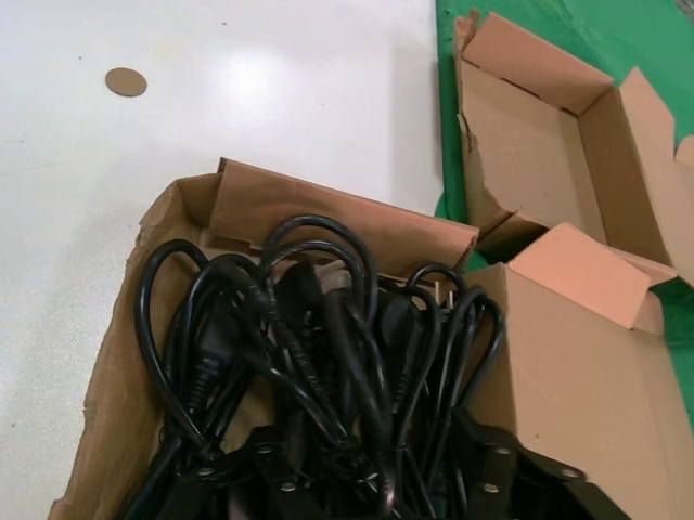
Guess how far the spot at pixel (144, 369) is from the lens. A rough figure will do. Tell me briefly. Along the camera's viewing axis, the spot at pixel (144, 369) is 8 in out.
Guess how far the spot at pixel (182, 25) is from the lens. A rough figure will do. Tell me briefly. Along the camera's viewing axis, the spot at pixel (182, 25) is 14 in out.
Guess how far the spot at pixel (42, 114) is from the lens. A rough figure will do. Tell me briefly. Along the camera's viewing axis, the spot at pixel (42, 114) is 11 in out.
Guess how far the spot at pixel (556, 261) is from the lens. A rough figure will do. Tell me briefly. Along the camera's viewing axis, the spot at pixel (556, 261) is 12 in out.
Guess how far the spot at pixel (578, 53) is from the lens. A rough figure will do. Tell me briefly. Along the camera's viewing axis, the spot at pixel (578, 53) is 23 in out.
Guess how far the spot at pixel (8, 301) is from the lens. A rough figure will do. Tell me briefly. Along the camera's viewing axis, the spot at pixel (8, 301) is 9 in out.
